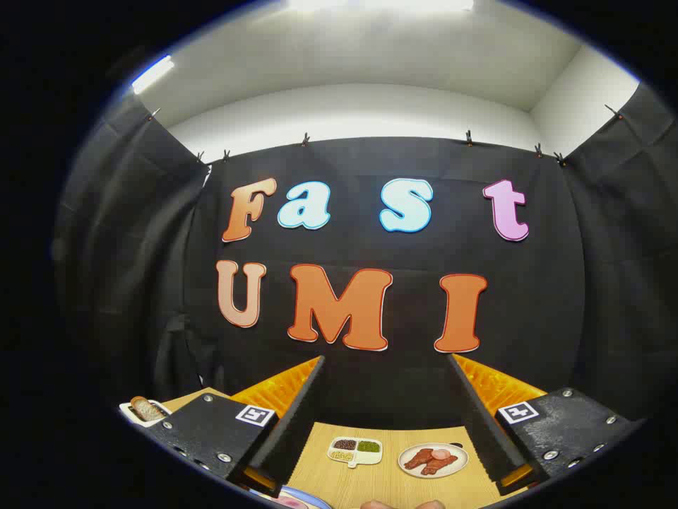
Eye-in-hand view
Prompt: Which one's nearer, the spot at pixel (219, 189) or the spot at pixel (338, 312)?
Response: the spot at pixel (338, 312)

Prompt: Could you estimate how far the spot at pixel (529, 119) is from the camera, in centimeters? No need to be exact. Spell it out.
Response: one hundred twenty-four centimetres

Prompt: Now find how far the spot at pixel (338, 312) is from the spot at pixel (426, 102). Answer in centimeters. No need to be exact. Spell it out.
Response: one hundred ninety-three centimetres

Prompt: How much distance separates the camera from the spot at pixel (426, 102), in centimeters? No need to be exact. Spell it out.
Response: one hundred forty-three centimetres

